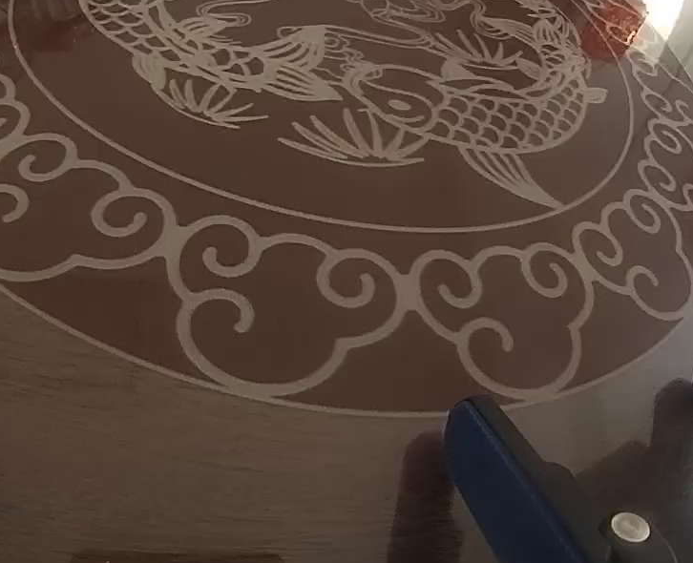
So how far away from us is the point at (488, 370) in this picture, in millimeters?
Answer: 140
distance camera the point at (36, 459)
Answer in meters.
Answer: 0.103
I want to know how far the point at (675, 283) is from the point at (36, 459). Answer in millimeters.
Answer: 187
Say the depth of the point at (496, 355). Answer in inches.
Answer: 5.6
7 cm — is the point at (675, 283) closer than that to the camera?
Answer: No.
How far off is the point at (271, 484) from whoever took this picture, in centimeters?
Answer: 11.4
